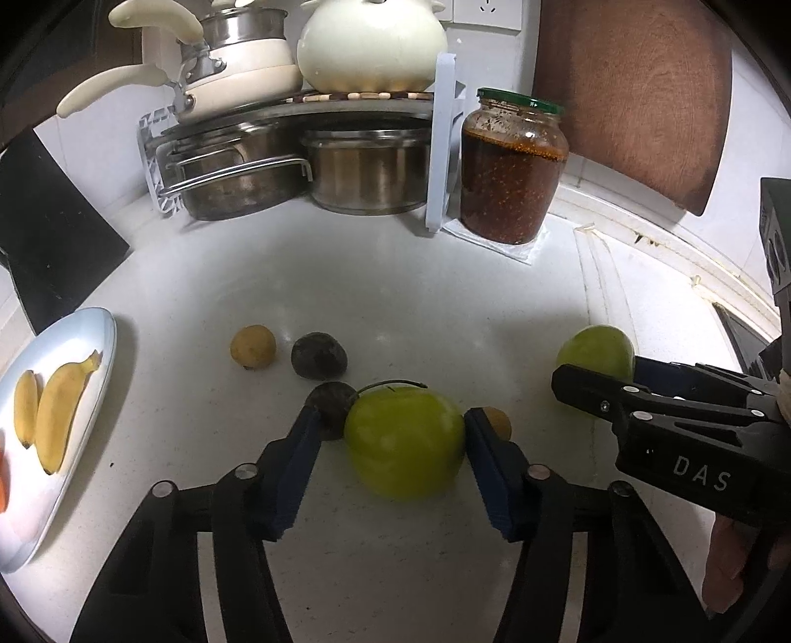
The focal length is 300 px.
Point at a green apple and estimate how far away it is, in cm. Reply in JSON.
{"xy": [405, 434], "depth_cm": 9.5}
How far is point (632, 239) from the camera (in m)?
0.305
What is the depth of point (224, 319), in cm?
19.5
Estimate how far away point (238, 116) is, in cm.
21.5
